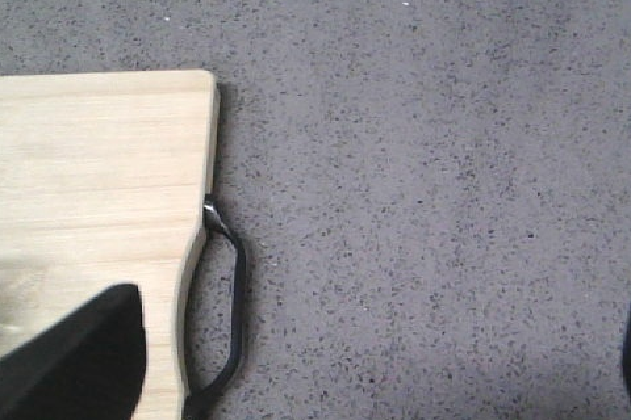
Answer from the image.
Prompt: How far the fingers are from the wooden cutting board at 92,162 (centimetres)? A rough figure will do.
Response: 26

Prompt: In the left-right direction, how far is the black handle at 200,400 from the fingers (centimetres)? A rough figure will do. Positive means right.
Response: -8

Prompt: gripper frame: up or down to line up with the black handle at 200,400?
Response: down

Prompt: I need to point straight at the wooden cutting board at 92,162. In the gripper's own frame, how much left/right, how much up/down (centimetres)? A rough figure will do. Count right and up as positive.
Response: (-15, -5)

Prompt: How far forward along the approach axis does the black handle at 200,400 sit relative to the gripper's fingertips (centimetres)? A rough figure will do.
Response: 12

